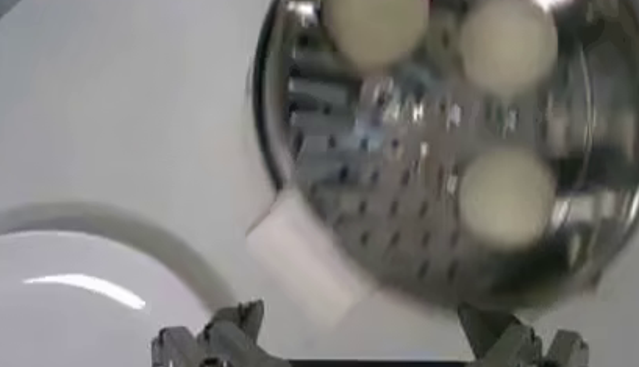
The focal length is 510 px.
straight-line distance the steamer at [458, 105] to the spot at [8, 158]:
38.4 cm
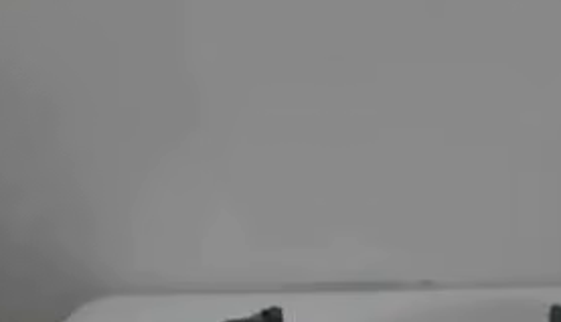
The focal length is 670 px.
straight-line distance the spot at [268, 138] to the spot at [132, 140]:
13.5 cm
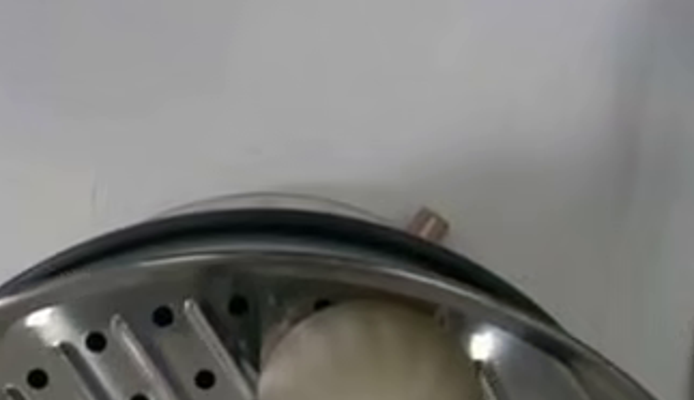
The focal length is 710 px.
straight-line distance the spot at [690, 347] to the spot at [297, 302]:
28.1 cm
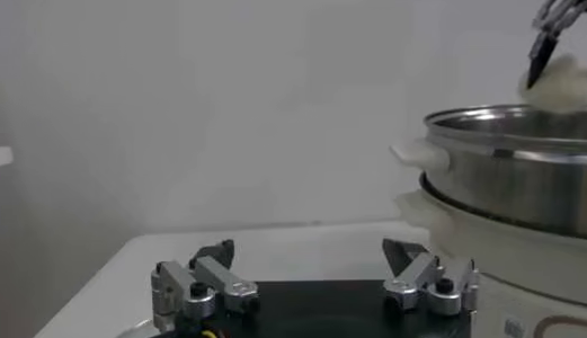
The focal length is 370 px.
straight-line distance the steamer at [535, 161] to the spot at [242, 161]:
48.7 cm
